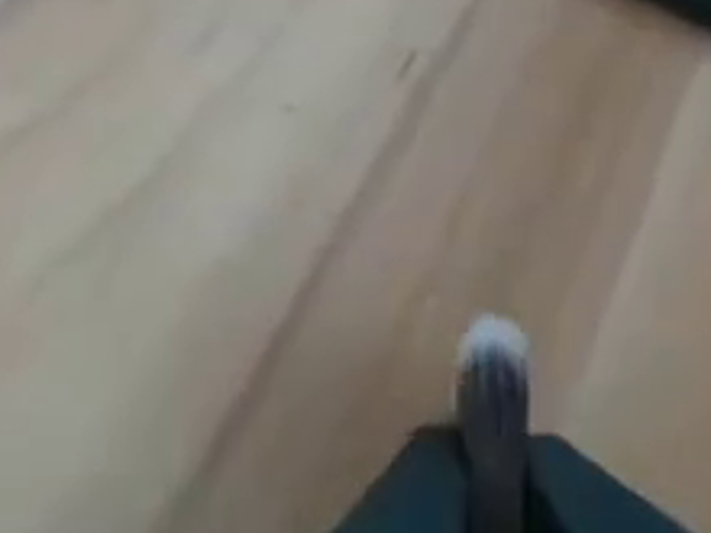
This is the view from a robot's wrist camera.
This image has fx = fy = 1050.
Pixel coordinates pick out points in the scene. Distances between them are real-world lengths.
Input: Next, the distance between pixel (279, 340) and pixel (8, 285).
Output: 3.0 cm
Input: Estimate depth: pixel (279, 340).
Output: 11.8 cm
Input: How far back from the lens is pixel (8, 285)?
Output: 11.7 cm
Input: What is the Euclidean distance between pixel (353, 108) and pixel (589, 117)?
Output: 3.3 cm
